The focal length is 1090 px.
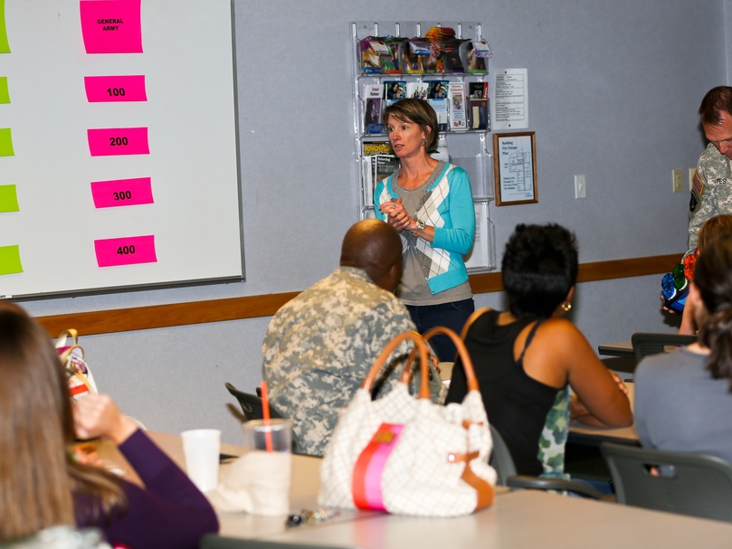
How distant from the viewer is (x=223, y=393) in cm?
519

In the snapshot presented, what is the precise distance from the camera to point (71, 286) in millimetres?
4744

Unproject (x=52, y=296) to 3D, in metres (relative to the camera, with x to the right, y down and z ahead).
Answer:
(-1.34, 0.09, 4.71)

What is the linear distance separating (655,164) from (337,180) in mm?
2216

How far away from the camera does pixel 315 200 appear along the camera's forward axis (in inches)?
210

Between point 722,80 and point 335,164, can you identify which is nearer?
point 335,164

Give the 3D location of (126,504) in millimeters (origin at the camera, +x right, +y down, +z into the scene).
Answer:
(-383, 367, 1759)

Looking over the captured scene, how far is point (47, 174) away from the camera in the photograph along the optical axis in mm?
4669

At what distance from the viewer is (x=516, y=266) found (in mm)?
2987

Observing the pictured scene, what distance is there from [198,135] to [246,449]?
260 centimetres

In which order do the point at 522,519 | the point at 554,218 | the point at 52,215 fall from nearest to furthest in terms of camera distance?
the point at 522,519
the point at 52,215
the point at 554,218

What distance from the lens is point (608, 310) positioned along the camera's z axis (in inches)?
251

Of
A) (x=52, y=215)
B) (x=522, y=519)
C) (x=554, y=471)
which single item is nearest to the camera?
(x=522, y=519)

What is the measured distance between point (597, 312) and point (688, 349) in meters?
3.83

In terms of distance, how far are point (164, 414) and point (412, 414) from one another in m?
2.93

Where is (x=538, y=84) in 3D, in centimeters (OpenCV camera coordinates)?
(96, -105, 602)

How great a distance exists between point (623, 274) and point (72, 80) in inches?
132

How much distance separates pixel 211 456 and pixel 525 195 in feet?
12.3

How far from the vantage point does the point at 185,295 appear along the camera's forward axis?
5.04 metres

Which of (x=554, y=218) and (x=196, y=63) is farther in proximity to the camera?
(x=554, y=218)

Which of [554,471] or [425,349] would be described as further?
[554,471]

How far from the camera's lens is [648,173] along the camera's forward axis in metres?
6.50

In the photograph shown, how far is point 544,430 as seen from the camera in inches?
115
